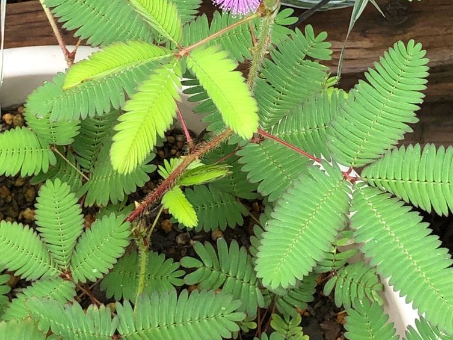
Actual length of the yellow-green new leaf located at 146,117, please.
Options: 3.6 cm | 6.9 cm
3.6 cm
How broad is the yellow-green new leaf located at 146,117?
1.4 cm
Please tell me the depth of the yellow-green new leaf located at 146,117 as seen from the camera.
Options: 135.9 cm | 47.5 cm | 80.3 cm | 28.1 cm
28.1 cm
